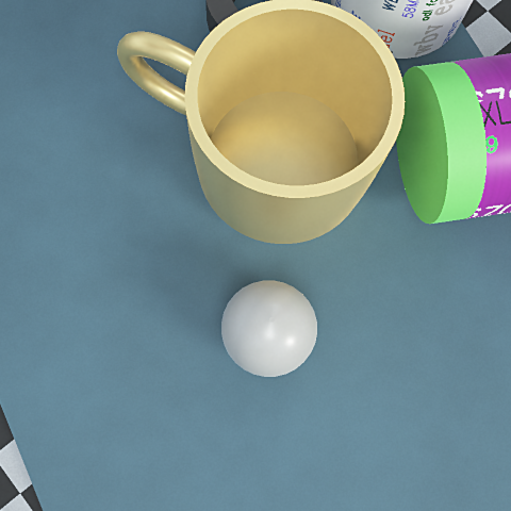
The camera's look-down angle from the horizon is 75 deg.
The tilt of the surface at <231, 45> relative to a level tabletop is 90 deg.
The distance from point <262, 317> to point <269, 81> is 119 mm.
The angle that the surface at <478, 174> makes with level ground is 45 deg.
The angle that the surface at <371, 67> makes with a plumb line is 0 deg.
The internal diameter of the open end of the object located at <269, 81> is 74 mm.
